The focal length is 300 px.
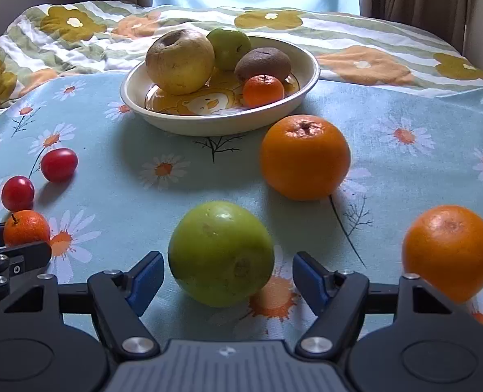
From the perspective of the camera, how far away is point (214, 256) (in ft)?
0.39

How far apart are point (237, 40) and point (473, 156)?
275 millimetres

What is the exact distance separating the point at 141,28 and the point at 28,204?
3.821ft

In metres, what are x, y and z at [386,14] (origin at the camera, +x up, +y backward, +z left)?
(0.863, -1.148, -0.715)

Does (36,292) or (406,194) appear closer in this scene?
(36,292)

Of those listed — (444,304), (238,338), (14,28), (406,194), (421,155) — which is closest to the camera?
(444,304)

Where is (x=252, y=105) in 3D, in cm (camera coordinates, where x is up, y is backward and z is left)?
(8.0, -26.0, -1.0)

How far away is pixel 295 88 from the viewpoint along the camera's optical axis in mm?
296

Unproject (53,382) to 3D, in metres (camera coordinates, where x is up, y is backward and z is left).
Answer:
(-0.035, -0.040, 0.034)

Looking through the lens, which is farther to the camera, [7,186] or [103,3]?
[103,3]

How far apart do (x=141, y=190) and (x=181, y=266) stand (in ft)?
0.39

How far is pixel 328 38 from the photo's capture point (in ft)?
2.85

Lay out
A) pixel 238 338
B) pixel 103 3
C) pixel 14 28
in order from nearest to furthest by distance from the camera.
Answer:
pixel 238 338
pixel 14 28
pixel 103 3

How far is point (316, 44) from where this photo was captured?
33.28 inches

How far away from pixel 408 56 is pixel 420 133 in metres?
0.75

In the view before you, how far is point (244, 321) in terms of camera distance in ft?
0.50

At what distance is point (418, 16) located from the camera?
1.06 meters

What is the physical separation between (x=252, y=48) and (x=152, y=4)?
1.54m

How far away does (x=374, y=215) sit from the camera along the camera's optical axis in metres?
0.19

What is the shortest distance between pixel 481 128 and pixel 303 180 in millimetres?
248

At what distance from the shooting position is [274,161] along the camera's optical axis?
0.621 feet

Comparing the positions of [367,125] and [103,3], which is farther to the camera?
[103,3]

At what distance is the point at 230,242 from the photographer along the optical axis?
11.9 centimetres
